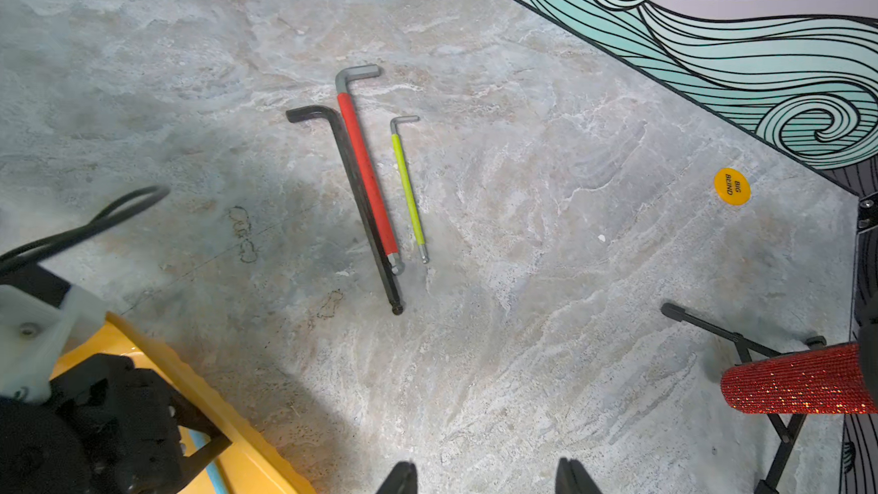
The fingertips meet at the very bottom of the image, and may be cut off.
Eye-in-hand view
Prompt: What distance along the pointing axis separates the jaws from the microphone at [797, 385]? Answer in a sentence.
Response: Moving straight along its axis, the tool tip reaches the level of the microphone at [797, 385] after 13.0 cm.

Prompt: In gripper-forward terms, how far away is the black hex key at [362, 210] from the tips? Answer in a sentence.
Response: Depth-wise, along the approach, the black hex key at [362, 210] lies in front of the fingers by 26.3 cm.

Prompt: Are you pointing at the black hex key at [362, 210] closely enough that the miss is under 5.1 cm? Reply YES or NO.
Response: NO

Prompt: Give the lateral move that would center the gripper on the microphone at [797, 385]. Answer in a sentence.
Response: The lateral shift required before the jaws line up with the microphone at [797, 385] is 22.9 cm to the right.

